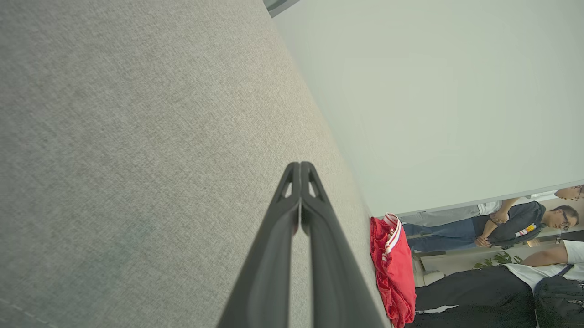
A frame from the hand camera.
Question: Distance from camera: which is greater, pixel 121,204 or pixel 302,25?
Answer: pixel 302,25

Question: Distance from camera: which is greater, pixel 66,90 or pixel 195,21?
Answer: pixel 195,21

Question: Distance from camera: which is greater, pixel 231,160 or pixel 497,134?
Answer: pixel 497,134

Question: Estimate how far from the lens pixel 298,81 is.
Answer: 37.6 centimeters

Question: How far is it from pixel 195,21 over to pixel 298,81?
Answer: 20.4 centimeters

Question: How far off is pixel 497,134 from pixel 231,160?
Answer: 83.2 centimeters

